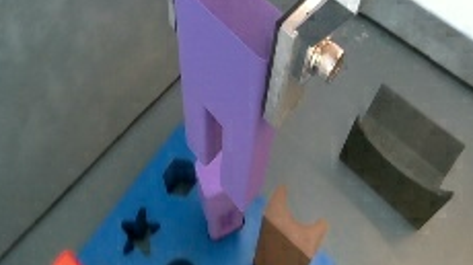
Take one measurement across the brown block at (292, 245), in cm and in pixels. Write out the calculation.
Real size ≈ 4.8 cm
Endpoints: (262, 230), (313, 256)
Size in the image = √((313 - 262)² + (256 - 230)²) = 57 px
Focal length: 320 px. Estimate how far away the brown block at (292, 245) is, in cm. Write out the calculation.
Depth = focal length × real size / size in the image = 320 × 4.8 / 57 = 26.9 cm
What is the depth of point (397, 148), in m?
0.461
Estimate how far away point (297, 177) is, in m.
0.453
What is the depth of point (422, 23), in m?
0.536
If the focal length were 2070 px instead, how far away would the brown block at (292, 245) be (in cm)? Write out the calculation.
Depth = focal length × real size / size in the image = 2070 × 4.8 / 57 = 174.3 cm
